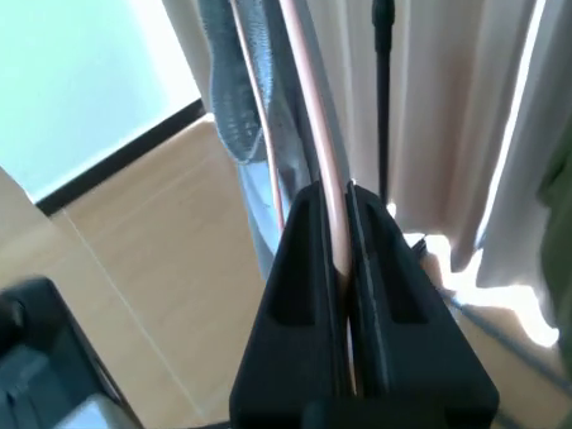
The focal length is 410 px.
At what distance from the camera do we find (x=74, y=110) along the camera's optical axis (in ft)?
5.07

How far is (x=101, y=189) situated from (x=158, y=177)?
0.808ft

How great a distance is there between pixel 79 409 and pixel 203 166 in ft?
4.41

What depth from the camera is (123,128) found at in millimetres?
1701

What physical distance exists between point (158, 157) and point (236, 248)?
0.64 meters

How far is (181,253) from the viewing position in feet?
4.75

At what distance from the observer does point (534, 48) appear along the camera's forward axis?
537mm

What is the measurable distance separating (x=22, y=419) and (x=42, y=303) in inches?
5.54

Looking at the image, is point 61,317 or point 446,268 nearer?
point 61,317

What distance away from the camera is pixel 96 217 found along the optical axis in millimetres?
1641

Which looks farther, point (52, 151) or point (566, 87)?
point (52, 151)

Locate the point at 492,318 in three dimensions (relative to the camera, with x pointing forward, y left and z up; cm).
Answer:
(103.8, -54.1, -27.1)

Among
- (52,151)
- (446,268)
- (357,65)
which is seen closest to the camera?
(357,65)

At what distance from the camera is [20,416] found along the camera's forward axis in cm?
41.7

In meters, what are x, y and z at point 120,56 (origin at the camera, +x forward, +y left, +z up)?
(1.557, 0.613, 0.591)

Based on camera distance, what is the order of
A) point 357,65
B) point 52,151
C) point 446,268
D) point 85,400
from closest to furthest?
point 85,400 < point 357,65 < point 446,268 < point 52,151

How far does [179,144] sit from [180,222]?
0.43 m

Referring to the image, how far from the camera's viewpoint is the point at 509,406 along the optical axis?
91.9 centimetres

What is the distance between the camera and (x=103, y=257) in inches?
59.57

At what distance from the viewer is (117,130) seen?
5.531 ft

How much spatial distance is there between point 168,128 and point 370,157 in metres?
1.14

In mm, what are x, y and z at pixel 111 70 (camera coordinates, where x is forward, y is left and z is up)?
(1564, 648, 541)

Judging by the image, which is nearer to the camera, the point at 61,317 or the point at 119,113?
the point at 61,317
